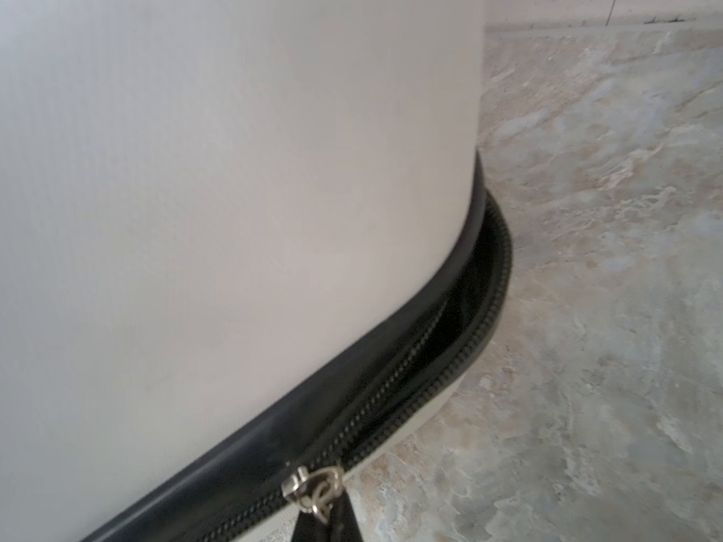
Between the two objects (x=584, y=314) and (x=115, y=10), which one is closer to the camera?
(x=115, y=10)

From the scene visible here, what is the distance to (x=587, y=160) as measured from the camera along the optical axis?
0.249m

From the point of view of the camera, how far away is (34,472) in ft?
0.169

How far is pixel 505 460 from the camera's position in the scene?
17.5 cm

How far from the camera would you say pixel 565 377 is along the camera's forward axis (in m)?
0.189

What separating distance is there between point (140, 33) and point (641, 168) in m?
0.272

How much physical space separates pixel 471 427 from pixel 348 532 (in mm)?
133

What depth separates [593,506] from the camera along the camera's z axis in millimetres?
161

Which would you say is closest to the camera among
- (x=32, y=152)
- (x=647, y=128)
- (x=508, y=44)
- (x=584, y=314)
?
(x=32, y=152)

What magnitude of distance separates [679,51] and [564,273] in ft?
0.562

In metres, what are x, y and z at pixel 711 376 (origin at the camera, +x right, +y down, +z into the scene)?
(0.154, 0.045, 0.179)

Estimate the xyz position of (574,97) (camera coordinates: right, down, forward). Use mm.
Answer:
(140, -107, 277)

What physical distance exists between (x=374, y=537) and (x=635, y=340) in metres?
0.156

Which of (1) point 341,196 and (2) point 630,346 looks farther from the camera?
(2) point 630,346

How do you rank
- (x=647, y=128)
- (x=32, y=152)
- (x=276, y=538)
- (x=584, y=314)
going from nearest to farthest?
(x=32, y=152) < (x=276, y=538) < (x=584, y=314) < (x=647, y=128)

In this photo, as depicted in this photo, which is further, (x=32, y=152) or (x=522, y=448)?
(x=522, y=448)

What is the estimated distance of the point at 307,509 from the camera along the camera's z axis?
0.073m

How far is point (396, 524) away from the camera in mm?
168

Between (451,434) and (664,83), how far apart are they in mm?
248

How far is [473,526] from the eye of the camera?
16.3cm

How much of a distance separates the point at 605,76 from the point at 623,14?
0.279 feet

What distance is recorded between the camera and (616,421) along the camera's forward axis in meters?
0.176

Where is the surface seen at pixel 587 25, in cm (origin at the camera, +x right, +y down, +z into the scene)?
(17.6, -18.1, 33.6)
